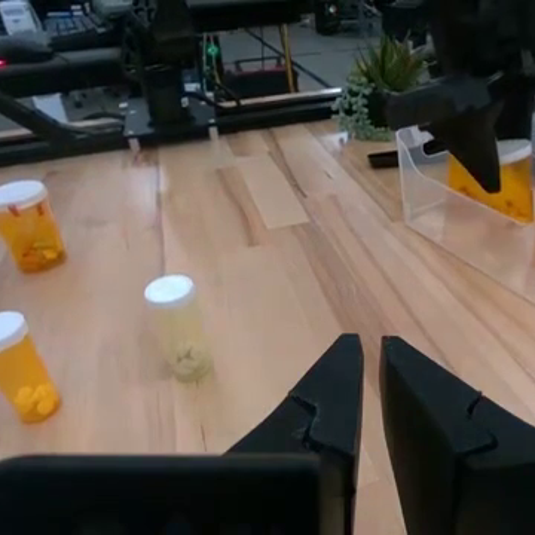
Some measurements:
**Hand placement for shoving the white cap at column 0, row 329 away from the gripper: right or left side of it, from the camera's view?**
right

**To grab the small pale bottle at column 170, row 292, should the gripper head left or right in the camera's view?**
left

**If a divider is placed between the small pale bottle at column 170, row 292 and the white cap at column 0, row 329, on which side of it in the image does the white cap at column 0, row 329 end up, right or left?**
left

